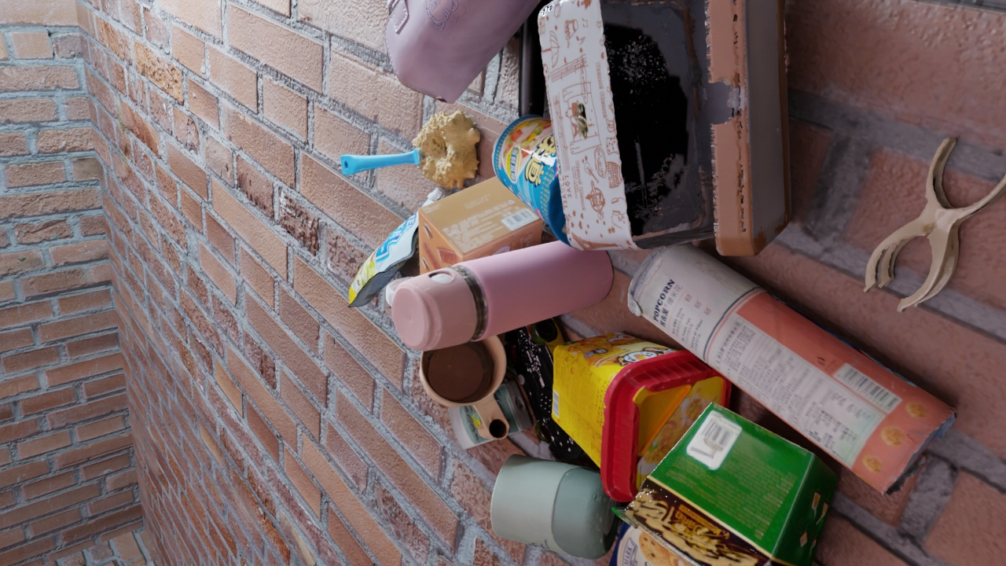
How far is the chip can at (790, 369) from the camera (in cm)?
49.7
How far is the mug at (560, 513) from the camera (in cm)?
70.1
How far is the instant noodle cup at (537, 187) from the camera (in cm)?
61.3
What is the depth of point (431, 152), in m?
0.800
